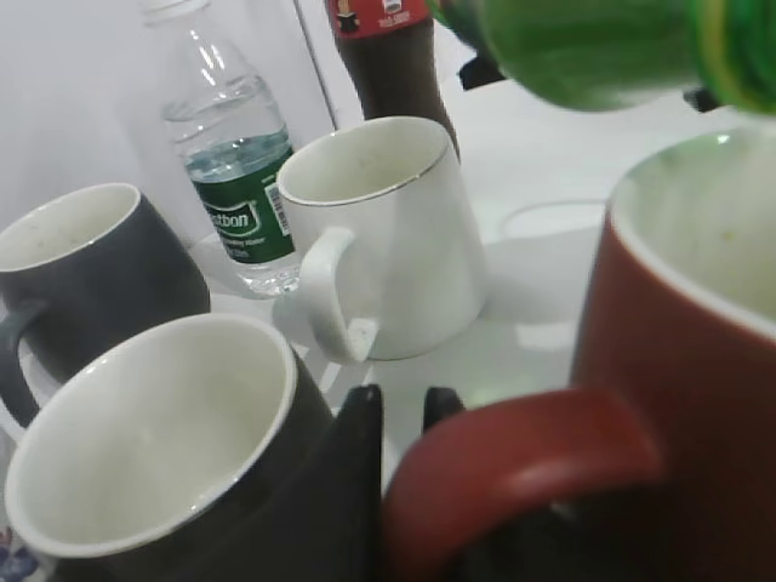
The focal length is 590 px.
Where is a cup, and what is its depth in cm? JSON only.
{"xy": [383, 229], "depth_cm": 24.2}
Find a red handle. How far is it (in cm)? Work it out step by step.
Location: (505, 460)
Opposite edges: (480, 409), (524, 511)
Span in the image = √((524 - 480)² + (511 - 409)²) = 111 px
Actual span ≈ 1.3 cm
Depth = focal length · actual span / span in the image = 590 · 1.3 / 111 = 6.9 cm
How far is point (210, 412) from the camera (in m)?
0.206
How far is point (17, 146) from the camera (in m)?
0.345
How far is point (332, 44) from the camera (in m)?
0.486
